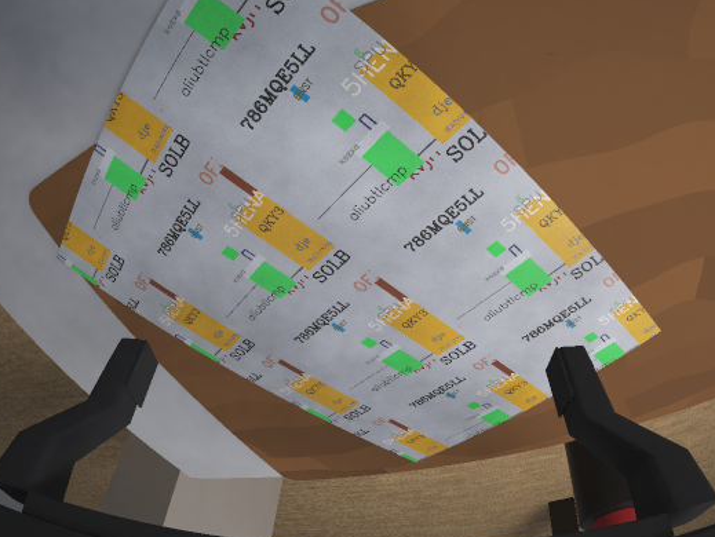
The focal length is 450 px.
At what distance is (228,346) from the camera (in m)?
0.263

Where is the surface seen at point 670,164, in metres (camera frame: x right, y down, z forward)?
(0.136, -0.045, 0.161)

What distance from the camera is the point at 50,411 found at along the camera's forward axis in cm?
198.5

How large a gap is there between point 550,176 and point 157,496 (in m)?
1.291

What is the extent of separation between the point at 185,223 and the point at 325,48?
0.108 metres

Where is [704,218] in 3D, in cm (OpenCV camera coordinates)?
(16.9, -2.4, 17.4)

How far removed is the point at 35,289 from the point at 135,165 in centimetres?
15.1

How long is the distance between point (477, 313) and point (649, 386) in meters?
0.153

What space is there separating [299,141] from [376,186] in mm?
37

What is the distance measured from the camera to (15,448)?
0.270 ft

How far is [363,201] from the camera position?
0.191 m

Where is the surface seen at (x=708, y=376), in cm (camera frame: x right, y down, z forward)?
(25.0, 7.9, 24.9)

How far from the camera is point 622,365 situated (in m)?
0.245

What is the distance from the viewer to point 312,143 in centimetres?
17.6

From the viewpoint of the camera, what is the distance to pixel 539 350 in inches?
9.47

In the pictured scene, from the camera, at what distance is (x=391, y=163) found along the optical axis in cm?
17.8

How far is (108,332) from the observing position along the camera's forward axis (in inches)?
10.79

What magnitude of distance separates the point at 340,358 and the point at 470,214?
0.118 metres
